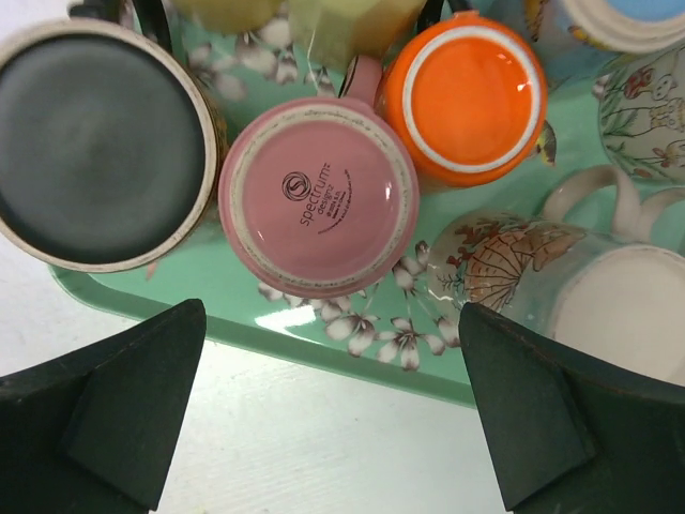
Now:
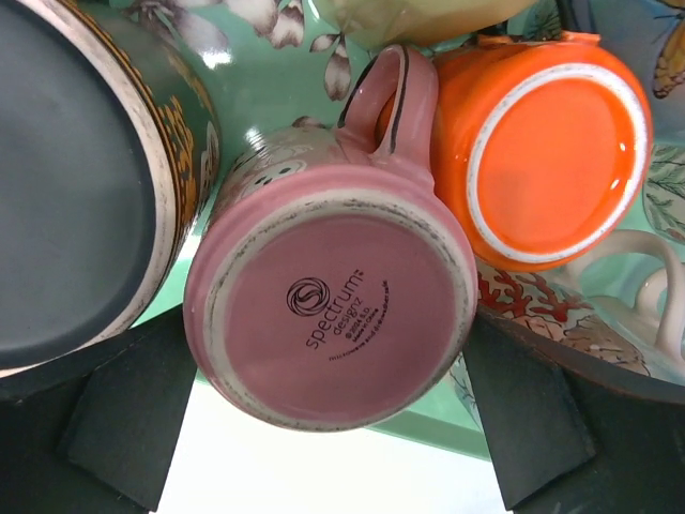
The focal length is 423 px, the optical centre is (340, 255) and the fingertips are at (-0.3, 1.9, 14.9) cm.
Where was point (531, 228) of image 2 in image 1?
[461, 147]
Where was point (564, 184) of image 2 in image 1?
[479, 113]
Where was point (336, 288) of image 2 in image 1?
[314, 178]
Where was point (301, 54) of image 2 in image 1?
[297, 86]
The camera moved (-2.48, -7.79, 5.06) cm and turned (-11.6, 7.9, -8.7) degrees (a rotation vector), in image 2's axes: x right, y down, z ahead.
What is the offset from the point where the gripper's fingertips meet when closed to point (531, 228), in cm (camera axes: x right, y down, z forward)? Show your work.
Match in image 1: (461, 147)
Lens distortion: small
Corrected for the turn = (461, 147) rotated by (11.6, -7.9, 8.7) degrees = (428, 72)
Shift in y = 72 - 228 = -156 px
Pixels from centre = 72 - 255 = -183 px
Depth = (focal length * move down - pixels from centre * move ahead) / shift = (423 * (-7.79) - (-183) * 5.06) / (-156) = (-3295.17 - (-925.98)) / (-156) = -2369.19 / (-156) = 15.2 cm
Right of the camera = (x - centre x) * depth / focal length = (531 - 340) * 15.2 / 423 = 6.9 cm
Down from the camera = (y - centre y) * depth / focal length = (228 - 255) * 15.2 / 423 = -1.0 cm
From the fingertips = (right, down, depth) - fingertips = (6.9, -1.0, 15.2) - (-0.3, 1.9, 14.9) = (7.2, -2.9, 0.3) cm
Would the fingertips close on that exact spot? no
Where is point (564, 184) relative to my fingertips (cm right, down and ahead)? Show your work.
Match in image 1: (479, 113)
Lens distortion: small
Corrected for the turn = (479, 113) rotated by (11.6, -7.9, 8.7) degrees = (453, 38)
Shift in y = 38 - 184 = -146 px
Pixels from centre = 38 - 255 = -217 px
Depth = (focal length * move down - pixels from centre * move ahead) / shift = (423 * (-7.79) - (-217) * 5.06) / (-146) = (-3295.17 - (-1098.02)) / (-146) = -2197.15 / (-146) = 15.0 cm
Right of the camera = (x - centre x) * depth / focal length = (564 - 340) * 15.0 / 423 = 7.9 cm
Down from the camera = (y - centre y) * depth / focal length = (184 - 255) * 15.0 / 423 = -2.5 cm
From the fingertips = (right, down, depth) - fingertips = (7.9, -2.5, 15.0) - (-0.3, 1.9, 14.9) = (8.2, -4.4, 0.1) cm
Would the fingertips close on that exact spot? no
